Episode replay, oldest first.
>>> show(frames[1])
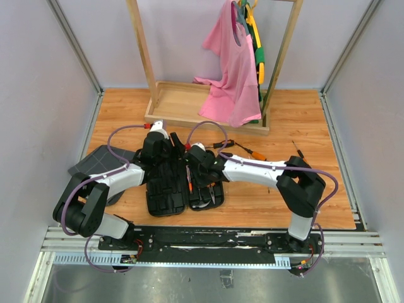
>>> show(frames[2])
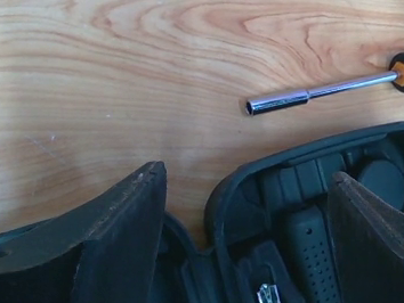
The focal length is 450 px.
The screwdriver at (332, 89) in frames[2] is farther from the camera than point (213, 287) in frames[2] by 2 inches.
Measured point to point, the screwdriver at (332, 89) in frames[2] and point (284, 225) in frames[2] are 3 inches apart.
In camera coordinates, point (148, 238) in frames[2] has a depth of 5 inches.
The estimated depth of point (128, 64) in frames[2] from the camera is 8 inches.
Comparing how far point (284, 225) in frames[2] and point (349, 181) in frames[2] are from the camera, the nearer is point (349, 181) in frames[2].
